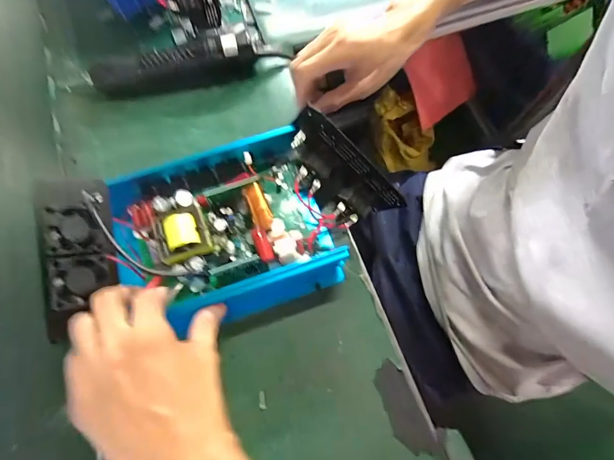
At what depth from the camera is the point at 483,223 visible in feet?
1.273

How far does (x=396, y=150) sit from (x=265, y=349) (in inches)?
36.23

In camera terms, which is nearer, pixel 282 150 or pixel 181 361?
pixel 181 361

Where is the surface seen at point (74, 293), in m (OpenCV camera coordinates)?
(-0.187, 0.051, 0.253)

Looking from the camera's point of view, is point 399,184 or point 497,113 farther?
point 497,113

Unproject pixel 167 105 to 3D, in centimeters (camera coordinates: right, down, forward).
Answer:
(-17.1, -15.2, 39.7)

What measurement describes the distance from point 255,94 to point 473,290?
371 millimetres

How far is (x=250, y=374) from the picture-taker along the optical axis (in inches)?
11.59

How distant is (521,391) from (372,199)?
295 mm

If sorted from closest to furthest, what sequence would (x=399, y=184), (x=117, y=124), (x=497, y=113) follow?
(x=117, y=124) < (x=399, y=184) < (x=497, y=113)

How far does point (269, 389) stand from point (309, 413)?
0.041m

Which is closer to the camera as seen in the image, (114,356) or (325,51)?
(114,356)

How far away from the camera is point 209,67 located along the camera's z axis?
0.392 meters

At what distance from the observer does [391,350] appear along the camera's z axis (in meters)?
0.312

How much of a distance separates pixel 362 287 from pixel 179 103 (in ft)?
1.011

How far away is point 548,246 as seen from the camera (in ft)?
1.034

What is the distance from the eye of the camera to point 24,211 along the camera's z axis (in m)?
1.408

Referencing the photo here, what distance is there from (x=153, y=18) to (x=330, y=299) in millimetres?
446

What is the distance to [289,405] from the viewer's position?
11.38 inches

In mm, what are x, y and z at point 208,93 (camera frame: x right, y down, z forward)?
(-122, -170, 408)

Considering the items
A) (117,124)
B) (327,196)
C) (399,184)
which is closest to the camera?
(327,196)

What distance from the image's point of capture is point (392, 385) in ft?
0.986

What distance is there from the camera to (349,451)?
28.1 centimetres
